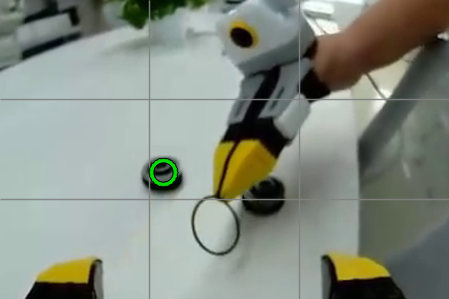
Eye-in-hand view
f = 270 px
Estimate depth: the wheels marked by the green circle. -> 10.4 in
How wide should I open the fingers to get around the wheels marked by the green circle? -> 1.6 in
